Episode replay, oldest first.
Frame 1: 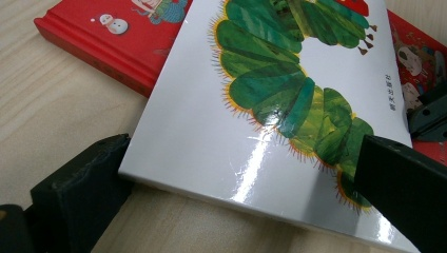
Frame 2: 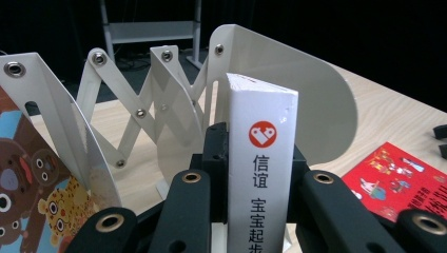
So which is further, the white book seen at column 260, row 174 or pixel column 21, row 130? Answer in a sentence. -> From the camera's viewpoint, the farther of the white book seen at column 260, row 174 and pixel column 21, row 130 is pixel column 21, row 130.
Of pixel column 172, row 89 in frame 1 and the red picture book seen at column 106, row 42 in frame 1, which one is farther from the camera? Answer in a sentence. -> Between the red picture book seen at column 106, row 42 in frame 1 and pixel column 172, row 89 in frame 1, the object deeper in the scene is the red picture book seen at column 106, row 42 in frame 1.
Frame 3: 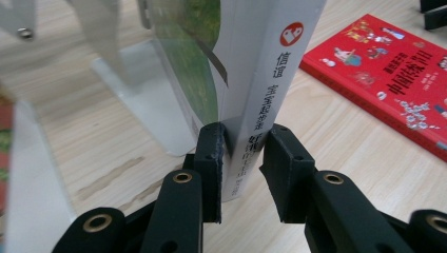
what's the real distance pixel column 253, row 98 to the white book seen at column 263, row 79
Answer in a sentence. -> The distance separating pixel column 253, row 98 and the white book seen at column 263, row 79 is roughly 0.8 cm.
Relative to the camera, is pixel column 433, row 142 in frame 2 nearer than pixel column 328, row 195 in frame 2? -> No.
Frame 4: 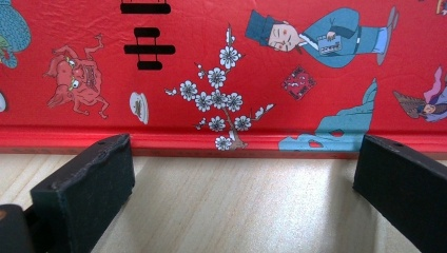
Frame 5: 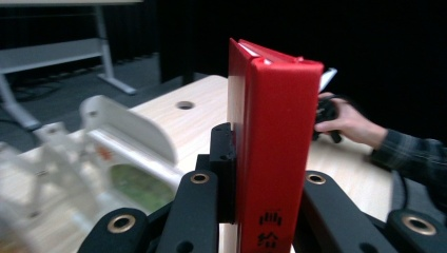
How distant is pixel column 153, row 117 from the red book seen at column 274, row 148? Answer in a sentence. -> As the crow flies, the red book seen at column 274, row 148 to pixel column 153, row 117 is 55.7 cm.
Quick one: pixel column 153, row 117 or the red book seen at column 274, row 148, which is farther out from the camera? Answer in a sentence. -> Ranking the red book seen at column 274, row 148 and pixel column 153, row 117 by depth, the farther comes out as pixel column 153, row 117.
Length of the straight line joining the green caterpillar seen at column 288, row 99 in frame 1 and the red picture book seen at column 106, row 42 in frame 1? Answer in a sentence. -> The straight-line distance between the green caterpillar seen at column 288, row 99 in frame 1 and the red picture book seen at column 106, row 42 in frame 1 is 8.8 cm.
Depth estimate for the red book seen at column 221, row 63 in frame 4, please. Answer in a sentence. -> The red book seen at column 221, row 63 in frame 4 lies at roughly 8.3 cm from the camera.
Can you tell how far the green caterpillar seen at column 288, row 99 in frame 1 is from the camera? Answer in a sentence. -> The green caterpillar seen at column 288, row 99 in frame 1 is at a depth of 10.4 cm.
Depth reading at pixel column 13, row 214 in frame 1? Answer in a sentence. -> Pixel column 13, row 214 in frame 1 sits 4.7 cm from the camera.
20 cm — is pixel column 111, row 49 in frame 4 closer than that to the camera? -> Yes.
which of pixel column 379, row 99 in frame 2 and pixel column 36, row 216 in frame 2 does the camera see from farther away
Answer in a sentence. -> Of the pair pixel column 379, row 99 in frame 2 and pixel column 36, row 216 in frame 2, the one farther out is pixel column 379, row 99 in frame 2.
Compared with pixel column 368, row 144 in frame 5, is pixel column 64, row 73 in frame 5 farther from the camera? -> Yes.
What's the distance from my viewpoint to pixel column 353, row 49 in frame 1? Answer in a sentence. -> From where the picture was taken, pixel column 353, row 49 in frame 1 is about 13.3 cm away.
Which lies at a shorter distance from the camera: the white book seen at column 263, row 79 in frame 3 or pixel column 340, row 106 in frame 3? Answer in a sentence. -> From the camera's viewpoint, the closer of the white book seen at column 263, row 79 in frame 3 and pixel column 340, row 106 in frame 3 is the white book seen at column 263, row 79 in frame 3.
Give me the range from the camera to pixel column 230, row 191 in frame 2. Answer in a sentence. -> Pixel column 230, row 191 in frame 2 has a depth from the camera of 7.0 cm.
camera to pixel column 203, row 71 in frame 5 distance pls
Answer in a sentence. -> From the look of it, pixel column 203, row 71 in frame 5 is 200.1 cm from the camera.
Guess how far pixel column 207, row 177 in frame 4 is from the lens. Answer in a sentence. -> Pixel column 207, row 177 in frame 4 has a depth from the camera of 9.8 cm.
